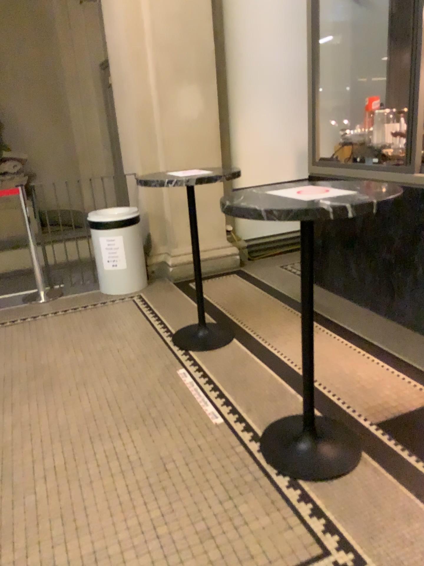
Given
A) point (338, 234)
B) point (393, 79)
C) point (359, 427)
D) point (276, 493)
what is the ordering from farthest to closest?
point (393, 79), point (338, 234), point (359, 427), point (276, 493)

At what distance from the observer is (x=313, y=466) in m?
1.90

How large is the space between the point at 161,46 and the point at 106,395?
9.58ft

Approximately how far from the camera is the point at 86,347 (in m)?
3.19

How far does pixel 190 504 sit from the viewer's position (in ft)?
5.84

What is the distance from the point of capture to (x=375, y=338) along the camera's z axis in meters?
2.97

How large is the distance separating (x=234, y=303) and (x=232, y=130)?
6.20 ft

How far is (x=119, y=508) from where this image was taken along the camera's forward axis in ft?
5.86

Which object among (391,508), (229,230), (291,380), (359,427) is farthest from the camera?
(229,230)

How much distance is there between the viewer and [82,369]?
2.88 meters

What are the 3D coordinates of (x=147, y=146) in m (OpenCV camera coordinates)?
(-0.59, -1.21, 4.31)

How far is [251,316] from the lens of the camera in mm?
3457

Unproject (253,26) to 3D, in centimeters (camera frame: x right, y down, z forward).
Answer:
(41, -239, 443)

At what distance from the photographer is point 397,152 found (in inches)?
134

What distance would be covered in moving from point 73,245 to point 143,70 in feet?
5.62

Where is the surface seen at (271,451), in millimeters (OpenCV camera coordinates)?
(263, 754, 2012)

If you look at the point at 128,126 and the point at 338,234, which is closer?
the point at 338,234

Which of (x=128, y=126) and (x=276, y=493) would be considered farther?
(x=128, y=126)

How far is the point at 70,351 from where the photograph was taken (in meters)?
3.14

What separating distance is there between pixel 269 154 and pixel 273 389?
303cm

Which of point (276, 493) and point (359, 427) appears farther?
point (359, 427)

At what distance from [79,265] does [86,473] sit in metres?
2.81

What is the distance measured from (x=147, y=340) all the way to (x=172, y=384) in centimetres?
64
